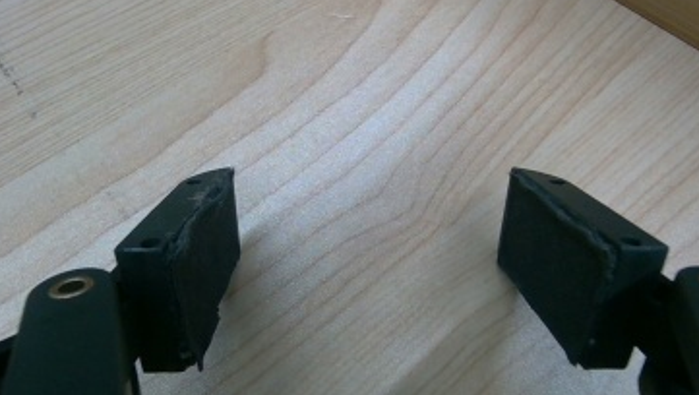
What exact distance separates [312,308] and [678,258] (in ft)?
0.30

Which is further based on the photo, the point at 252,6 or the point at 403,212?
the point at 252,6

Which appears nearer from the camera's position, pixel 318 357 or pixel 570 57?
pixel 318 357

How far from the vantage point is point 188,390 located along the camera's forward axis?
0.292ft

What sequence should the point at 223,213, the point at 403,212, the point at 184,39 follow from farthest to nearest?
the point at 184,39, the point at 403,212, the point at 223,213

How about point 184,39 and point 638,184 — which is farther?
point 184,39

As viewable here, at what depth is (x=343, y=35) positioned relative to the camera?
0.14m

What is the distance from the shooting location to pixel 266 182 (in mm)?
113

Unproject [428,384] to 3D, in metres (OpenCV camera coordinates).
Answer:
(0.017, 0.041, 0.091)

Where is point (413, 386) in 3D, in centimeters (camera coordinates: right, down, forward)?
(1.4, 4.1, 9.1)

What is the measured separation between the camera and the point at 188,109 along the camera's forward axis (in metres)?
0.12

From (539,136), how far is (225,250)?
92 mm

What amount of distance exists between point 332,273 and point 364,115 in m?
0.05

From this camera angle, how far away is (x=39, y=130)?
11.9cm

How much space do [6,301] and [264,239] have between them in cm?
6.2

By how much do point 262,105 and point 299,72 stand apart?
1.7 centimetres

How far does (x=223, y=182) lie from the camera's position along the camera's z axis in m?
0.09

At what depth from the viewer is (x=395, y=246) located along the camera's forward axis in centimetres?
10.5

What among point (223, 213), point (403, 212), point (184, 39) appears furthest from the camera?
point (184, 39)

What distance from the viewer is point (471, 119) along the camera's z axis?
12.4 centimetres

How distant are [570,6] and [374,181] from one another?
9.9 centimetres

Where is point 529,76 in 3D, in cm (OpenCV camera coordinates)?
(5.6, -3.8, 13.2)

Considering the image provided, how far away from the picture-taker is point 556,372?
9.3cm
